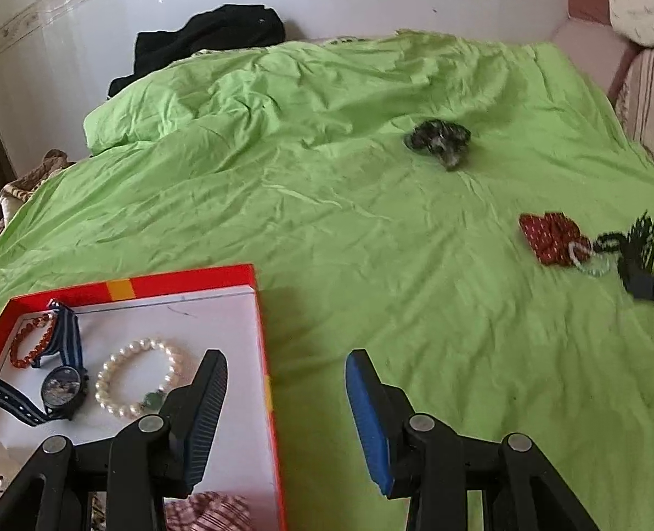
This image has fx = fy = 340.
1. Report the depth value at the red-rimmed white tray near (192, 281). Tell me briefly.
Around 10.6 inches.
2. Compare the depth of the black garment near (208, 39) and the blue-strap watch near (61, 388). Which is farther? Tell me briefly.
The black garment.
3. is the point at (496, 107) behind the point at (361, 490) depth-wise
Yes
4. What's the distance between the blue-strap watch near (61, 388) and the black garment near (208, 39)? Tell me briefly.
~26.8 inches
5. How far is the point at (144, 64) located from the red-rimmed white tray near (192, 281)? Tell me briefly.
24.0 inches
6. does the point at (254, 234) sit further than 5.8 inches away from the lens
Yes
